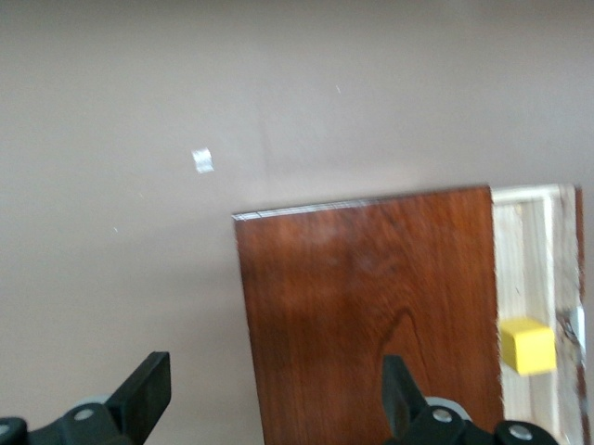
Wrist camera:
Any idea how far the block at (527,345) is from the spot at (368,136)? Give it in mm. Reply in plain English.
Straight-line distance, the block at (527,345) to the spot at (368,136): 348mm.
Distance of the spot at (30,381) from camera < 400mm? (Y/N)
N
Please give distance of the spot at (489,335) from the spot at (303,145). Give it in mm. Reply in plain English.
As the crow flies, the spot at (489,335) to the spot at (303,145) is 350mm.
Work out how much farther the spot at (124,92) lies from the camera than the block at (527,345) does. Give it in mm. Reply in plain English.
In this image, the spot at (124,92) is behind the block at (527,345) by roughly 98mm.
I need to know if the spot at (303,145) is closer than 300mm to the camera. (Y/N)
N
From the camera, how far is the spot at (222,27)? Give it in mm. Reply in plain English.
From the look of it, the spot at (222,27) is 520mm from the camera.
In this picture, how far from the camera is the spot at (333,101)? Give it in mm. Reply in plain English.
The estimated depth of the spot at (333,101) from the camera is 542mm.
